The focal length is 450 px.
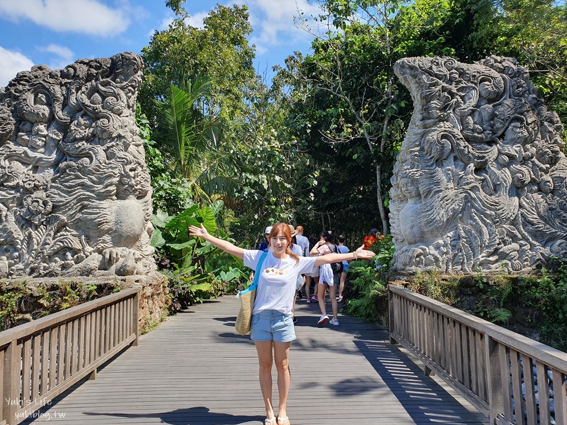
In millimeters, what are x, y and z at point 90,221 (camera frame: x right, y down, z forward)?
(-2927, 143, 6775)

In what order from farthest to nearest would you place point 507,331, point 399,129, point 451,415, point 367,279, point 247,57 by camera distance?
point 247,57, point 399,129, point 367,279, point 451,415, point 507,331

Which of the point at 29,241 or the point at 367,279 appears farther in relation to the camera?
the point at 367,279

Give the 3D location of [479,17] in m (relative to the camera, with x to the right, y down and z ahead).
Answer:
(4.91, -4.87, 11.18)

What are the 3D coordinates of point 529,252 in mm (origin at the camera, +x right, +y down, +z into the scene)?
(3805, 614, 6923)

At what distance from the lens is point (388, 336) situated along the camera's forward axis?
697 centimetres

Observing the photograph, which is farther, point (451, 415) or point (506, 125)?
point (506, 125)

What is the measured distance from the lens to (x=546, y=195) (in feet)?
23.7

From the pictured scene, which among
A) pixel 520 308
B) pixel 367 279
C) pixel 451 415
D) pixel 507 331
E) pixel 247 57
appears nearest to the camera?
pixel 507 331

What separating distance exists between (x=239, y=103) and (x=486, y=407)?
1516 centimetres

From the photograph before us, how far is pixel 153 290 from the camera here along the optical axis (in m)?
7.71

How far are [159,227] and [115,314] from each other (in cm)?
527

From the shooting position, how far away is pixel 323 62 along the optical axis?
15038 mm

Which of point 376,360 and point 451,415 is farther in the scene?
point 376,360

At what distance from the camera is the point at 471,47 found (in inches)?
502

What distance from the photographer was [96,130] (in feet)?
23.2

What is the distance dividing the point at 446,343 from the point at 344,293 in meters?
7.09

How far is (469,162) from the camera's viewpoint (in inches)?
278

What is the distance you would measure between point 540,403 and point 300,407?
2.07 m

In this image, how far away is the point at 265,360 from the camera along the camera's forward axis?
3621 millimetres

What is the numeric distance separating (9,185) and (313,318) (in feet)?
18.4

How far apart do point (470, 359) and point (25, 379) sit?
3.65m

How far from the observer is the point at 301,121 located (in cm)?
1550
